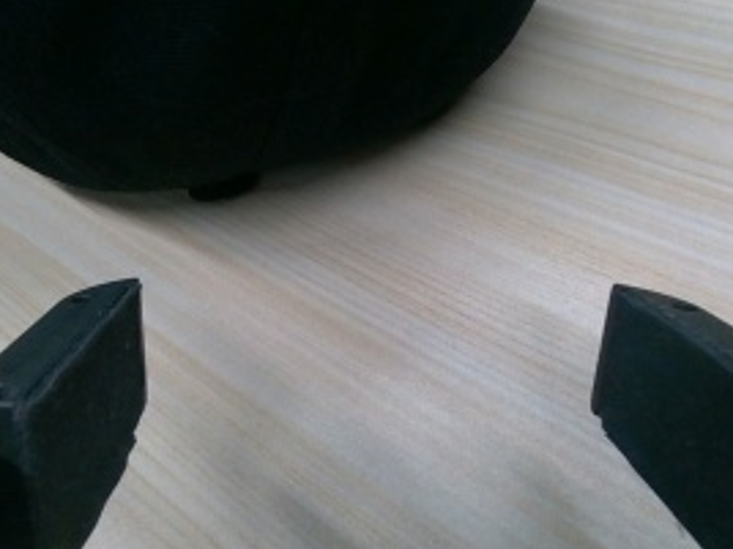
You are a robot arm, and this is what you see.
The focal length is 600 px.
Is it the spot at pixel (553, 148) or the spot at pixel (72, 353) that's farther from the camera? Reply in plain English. The spot at pixel (553, 148) is the more distant one.
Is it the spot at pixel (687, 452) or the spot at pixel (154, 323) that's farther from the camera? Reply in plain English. The spot at pixel (154, 323) is the more distant one.
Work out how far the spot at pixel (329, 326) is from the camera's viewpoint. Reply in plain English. The depth is 14.3 cm.
